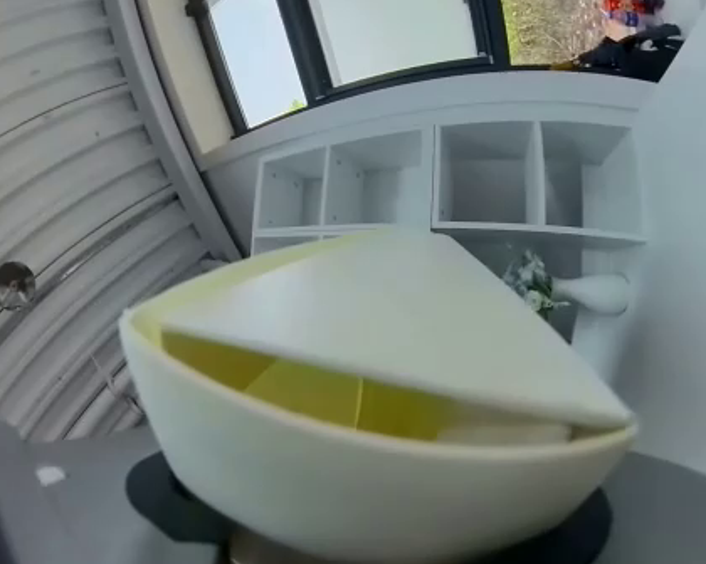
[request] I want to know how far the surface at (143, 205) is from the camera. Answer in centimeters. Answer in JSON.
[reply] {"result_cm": 127.9}
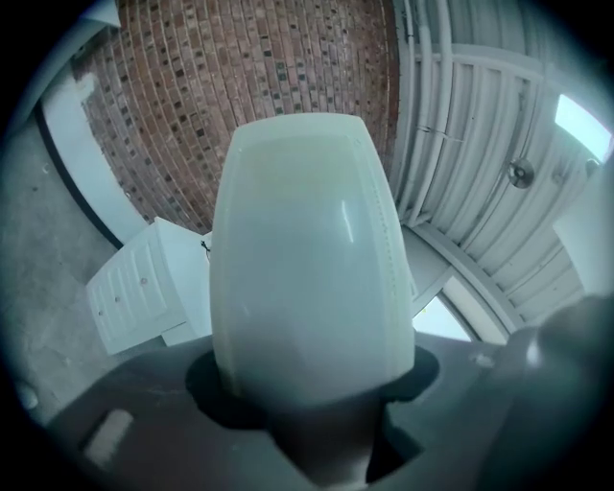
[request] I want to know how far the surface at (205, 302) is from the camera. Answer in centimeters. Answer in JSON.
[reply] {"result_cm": 49.6}
